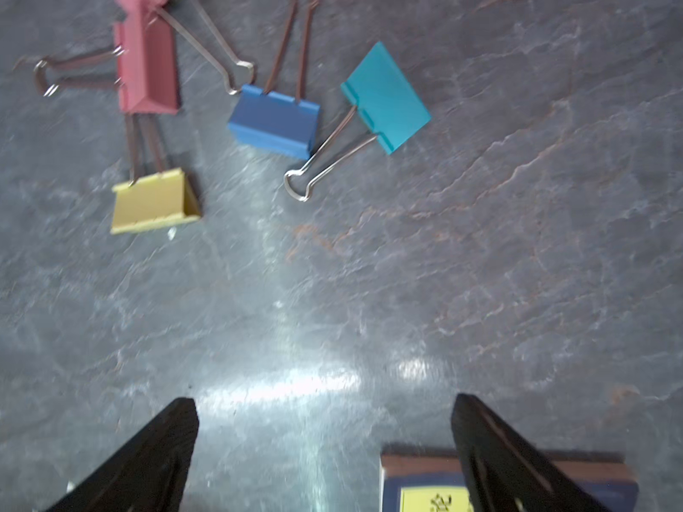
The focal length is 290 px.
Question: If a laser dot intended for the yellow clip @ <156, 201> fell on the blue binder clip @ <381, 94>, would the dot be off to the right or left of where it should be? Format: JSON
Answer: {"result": "right"}

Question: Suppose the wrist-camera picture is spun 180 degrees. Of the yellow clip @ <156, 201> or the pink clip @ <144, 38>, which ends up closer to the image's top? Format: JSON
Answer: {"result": "the yellow clip"}

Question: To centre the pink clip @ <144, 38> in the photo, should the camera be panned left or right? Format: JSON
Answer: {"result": "left"}

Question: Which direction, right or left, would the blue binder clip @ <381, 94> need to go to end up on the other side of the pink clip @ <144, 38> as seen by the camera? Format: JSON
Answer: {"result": "left"}

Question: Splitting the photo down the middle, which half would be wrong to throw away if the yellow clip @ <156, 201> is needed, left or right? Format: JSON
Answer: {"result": "left"}

